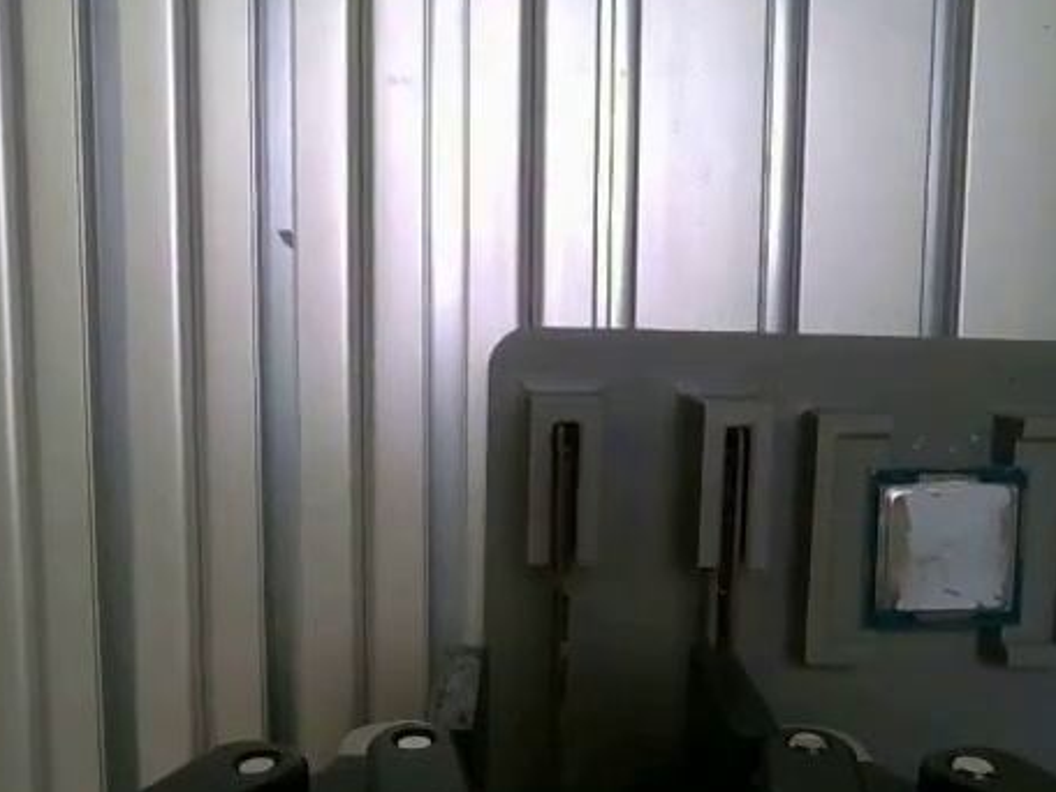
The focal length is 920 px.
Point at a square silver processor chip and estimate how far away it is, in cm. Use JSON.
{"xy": [948, 524], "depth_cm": 20.3}
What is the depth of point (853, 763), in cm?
10.8
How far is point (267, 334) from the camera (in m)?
0.216
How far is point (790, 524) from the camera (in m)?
0.211
